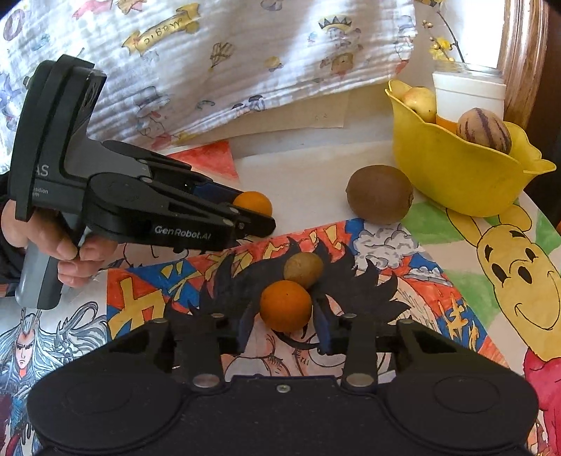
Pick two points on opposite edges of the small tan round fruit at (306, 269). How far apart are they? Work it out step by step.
Physical size ~ 2.6 cm
Endpoints: (286, 260), (320, 276)
Apparent size = sqrt((320 - 286)**2 + (276 - 260)**2) = 38 px
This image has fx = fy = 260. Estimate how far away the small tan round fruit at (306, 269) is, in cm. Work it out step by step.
Distance = focal length * physical size / apparent size = 260 * 2.6 / 38 = 17.8 cm
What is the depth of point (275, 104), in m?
0.252
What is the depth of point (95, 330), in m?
0.149
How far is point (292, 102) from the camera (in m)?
0.279
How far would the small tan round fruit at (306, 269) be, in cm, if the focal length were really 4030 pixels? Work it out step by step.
Distance = focal length * physical size / apparent size = 4030 * 2.6 / 38 = 275.7 cm
